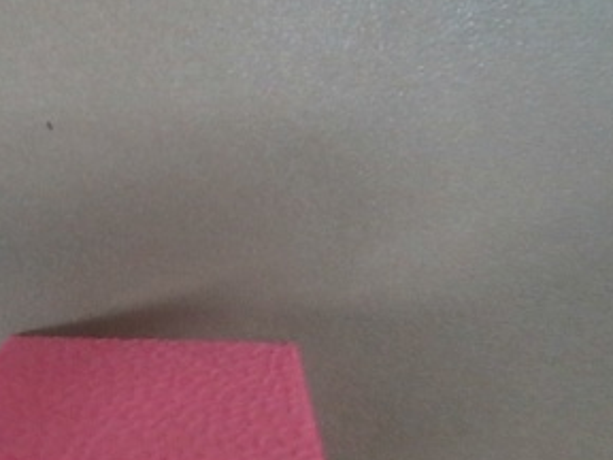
Q: The surface at (64,386) or the surface at (73,320), which one's closer?
A: surface at (64,386)
Q: Need depth of the surface at (28,452) from the camera. Answer in millimetres. Leave out the unit.
A: 118
Q: Is the surface at (3,39) less than 300 millimeters out from the lens?
A: yep
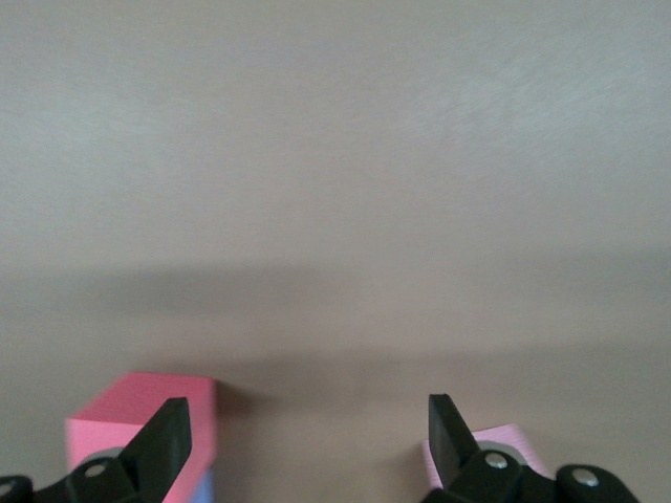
Q: Need depth of the surface at (337,23) from the camera. Answer in millimetres. Leave out the unit.
A: 238
Q: Is the surface at (316,323) less than 140 millimeters out from the lens?
A: nope
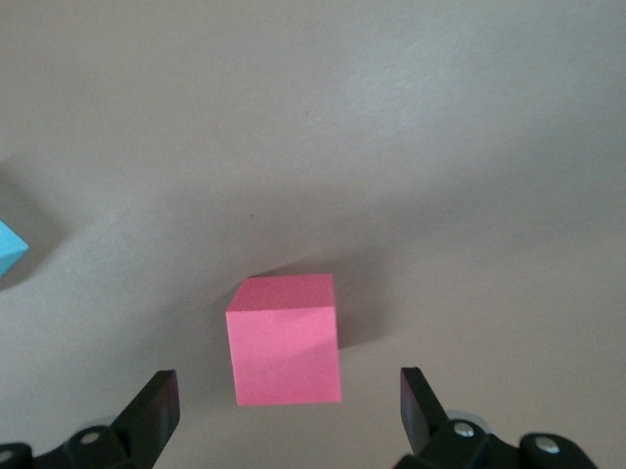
Q: Need depth of the surface at (340,200) from the camera. Answer in millimetres. Leave out the unit.
A: 253
Q: Is the surface at (69,336) less than 130 millimeters out from the lens?
A: nope
